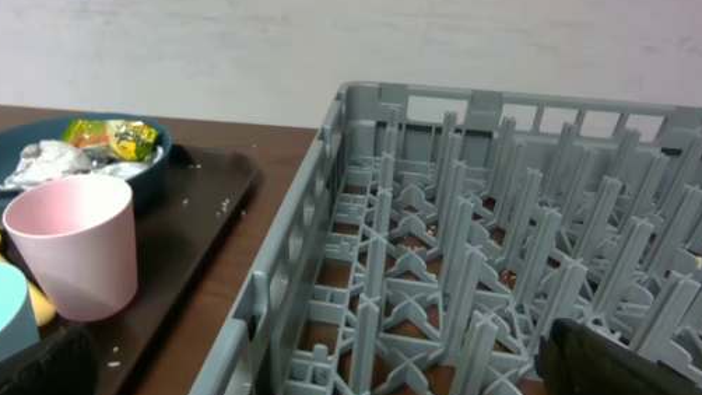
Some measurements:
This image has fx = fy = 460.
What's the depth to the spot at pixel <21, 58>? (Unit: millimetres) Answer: Approximately 602 mm.
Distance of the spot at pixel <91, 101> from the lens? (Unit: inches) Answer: Around 25 in.
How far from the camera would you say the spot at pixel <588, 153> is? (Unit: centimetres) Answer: That's 38 cm.
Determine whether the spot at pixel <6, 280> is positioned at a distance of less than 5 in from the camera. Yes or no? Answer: no
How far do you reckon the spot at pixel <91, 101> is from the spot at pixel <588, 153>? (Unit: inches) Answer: ~25 in
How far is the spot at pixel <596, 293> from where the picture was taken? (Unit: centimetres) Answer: It's roughly 33 cm from the lens.
